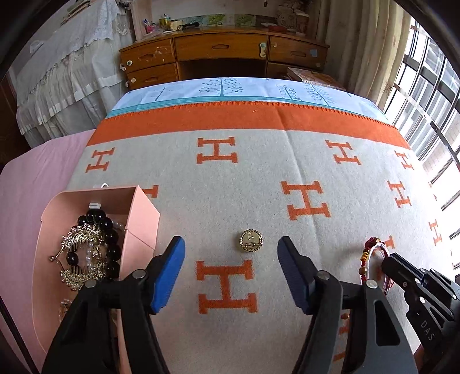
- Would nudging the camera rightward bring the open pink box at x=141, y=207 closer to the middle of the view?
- no
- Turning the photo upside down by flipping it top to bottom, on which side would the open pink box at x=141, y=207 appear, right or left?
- left
